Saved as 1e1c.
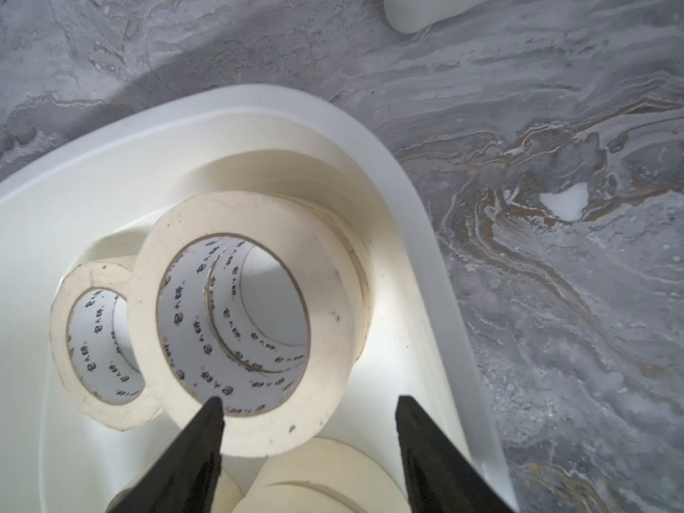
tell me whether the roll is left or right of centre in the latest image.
left

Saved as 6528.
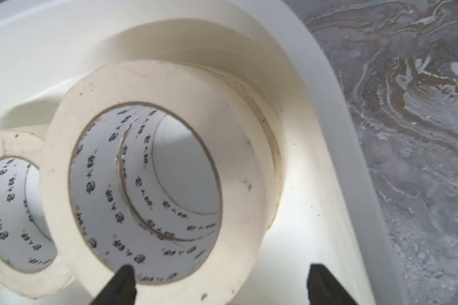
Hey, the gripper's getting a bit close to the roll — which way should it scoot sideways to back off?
right

